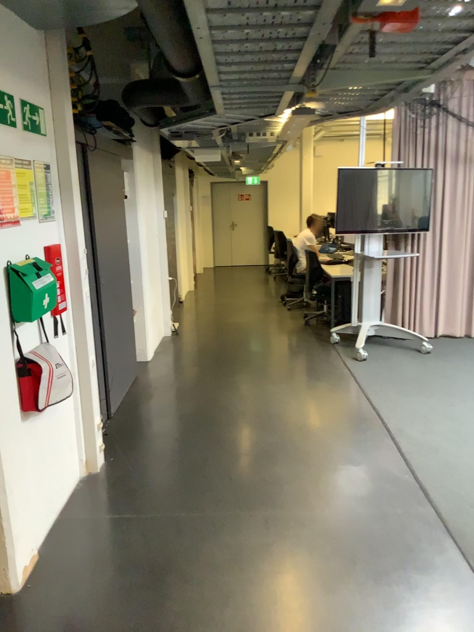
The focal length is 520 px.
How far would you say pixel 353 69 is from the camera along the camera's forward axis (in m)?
2.19

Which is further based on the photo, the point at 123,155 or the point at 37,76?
the point at 123,155

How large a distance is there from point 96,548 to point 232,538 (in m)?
0.65

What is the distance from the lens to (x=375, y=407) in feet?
13.3

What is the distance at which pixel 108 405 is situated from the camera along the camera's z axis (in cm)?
410

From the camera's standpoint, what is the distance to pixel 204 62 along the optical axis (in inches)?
73.8

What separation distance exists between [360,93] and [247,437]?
2.26 m

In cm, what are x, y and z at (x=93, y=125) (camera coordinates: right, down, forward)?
(-95, -122, 349)

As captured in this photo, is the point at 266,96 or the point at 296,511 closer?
the point at 266,96

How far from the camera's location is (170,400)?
4293mm

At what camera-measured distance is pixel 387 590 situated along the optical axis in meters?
2.19

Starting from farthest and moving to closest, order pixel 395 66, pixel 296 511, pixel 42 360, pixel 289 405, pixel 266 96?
pixel 289 405, pixel 296 511, pixel 266 96, pixel 42 360, pixel 395 66

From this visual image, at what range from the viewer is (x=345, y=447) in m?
3.44

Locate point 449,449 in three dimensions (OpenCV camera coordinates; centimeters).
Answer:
(136, 89, 333)

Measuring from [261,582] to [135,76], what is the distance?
2666 mm

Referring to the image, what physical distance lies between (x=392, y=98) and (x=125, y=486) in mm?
2663

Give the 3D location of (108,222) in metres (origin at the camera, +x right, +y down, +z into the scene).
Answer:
(-0.97, -0.66, 4.00)

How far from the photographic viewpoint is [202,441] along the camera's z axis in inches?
140

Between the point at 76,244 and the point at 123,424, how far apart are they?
4.87ft

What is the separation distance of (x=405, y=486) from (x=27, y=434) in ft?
6.66

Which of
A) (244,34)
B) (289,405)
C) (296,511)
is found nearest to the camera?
(244,34)

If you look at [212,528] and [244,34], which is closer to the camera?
[244,34]

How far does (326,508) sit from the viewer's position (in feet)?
9.10
